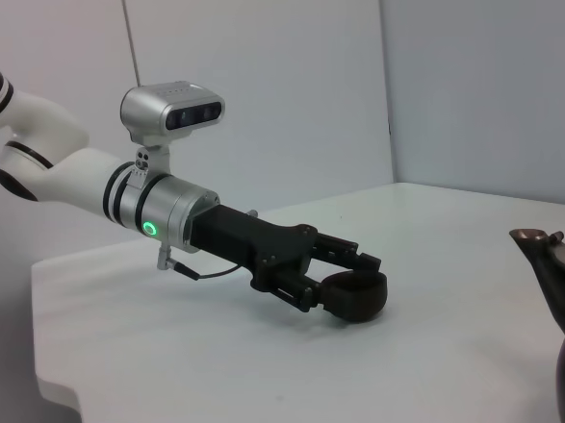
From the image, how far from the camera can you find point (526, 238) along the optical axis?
0.33 m

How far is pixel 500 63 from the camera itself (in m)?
0.76

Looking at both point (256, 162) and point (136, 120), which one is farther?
point (256, 162)

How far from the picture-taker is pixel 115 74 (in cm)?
79.1

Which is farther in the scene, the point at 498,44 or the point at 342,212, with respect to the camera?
the point at 342,212

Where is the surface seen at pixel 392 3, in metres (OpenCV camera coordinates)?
(0.174, -0.331, 0.924)

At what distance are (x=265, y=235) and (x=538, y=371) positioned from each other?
0.22m

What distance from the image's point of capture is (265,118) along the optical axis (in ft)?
2.93

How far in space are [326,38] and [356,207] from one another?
27.4 cm

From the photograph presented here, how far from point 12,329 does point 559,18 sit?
77.4 cm

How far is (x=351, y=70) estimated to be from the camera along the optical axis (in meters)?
0.95

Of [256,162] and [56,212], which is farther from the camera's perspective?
[256,162]

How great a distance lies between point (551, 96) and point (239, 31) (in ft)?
1.43

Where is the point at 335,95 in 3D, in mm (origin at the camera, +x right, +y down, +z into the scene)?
(86, -188, 940)

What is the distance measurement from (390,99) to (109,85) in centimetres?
45.7

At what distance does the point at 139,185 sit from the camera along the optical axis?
49.5 centimetres

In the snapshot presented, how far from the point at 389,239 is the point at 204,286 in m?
0.22

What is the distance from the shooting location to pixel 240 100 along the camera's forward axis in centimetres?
87.2

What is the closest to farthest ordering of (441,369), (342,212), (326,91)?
(441,369)
(342,212)
(326,91)

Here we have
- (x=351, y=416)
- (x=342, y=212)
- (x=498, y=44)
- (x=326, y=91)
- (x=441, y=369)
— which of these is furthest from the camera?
(x=326, y=91)

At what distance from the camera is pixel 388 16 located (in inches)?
36.99

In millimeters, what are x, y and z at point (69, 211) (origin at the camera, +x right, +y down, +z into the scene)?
(-286, -1, 796)

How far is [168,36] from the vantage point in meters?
0.81
